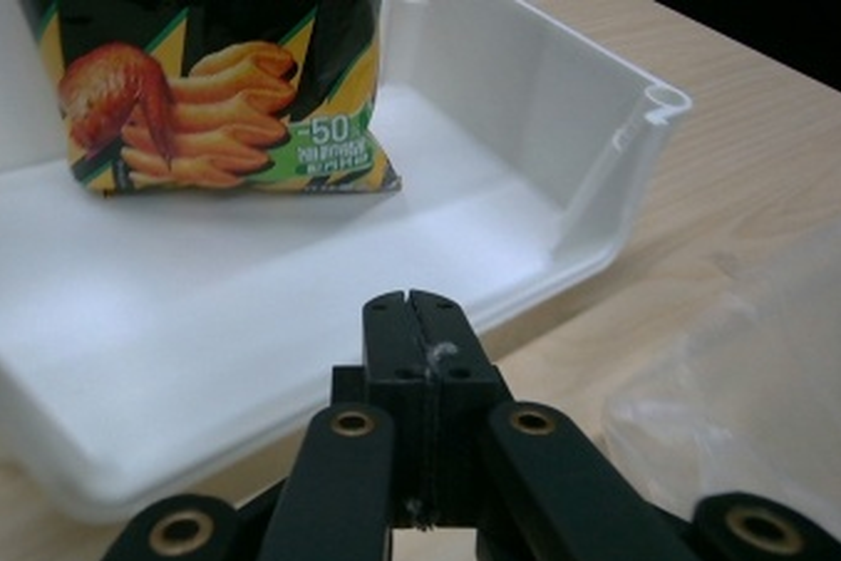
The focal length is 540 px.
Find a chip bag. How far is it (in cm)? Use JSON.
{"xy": [217, 90], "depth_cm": 20.5}
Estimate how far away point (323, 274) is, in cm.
23.7
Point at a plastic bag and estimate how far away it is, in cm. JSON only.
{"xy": [752, 415], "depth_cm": 21.5}
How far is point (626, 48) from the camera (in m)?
0.449
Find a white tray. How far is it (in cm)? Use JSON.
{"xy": [125, 328], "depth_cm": 20.6}
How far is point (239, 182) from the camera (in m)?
0.240
